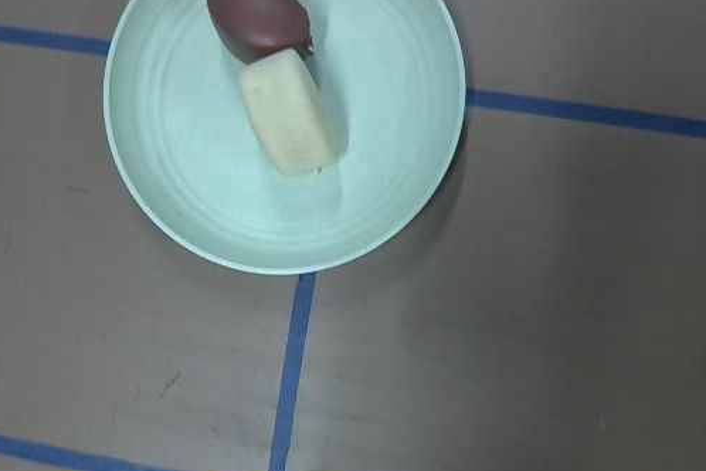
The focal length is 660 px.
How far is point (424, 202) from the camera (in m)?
0.349
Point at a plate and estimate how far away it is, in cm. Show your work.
Position in the image: (387, 65)
Opposite edges: (104, 99), (464, 99)
Apparent size = 464 − 104 = 360 px
Actual size ≈ 19.9 cm
Distance = focal length × actual size ÷ apparent size = 660 × 19.9 ÷ 360 = 36.5 cm
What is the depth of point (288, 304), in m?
0.380
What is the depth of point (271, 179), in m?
0.379
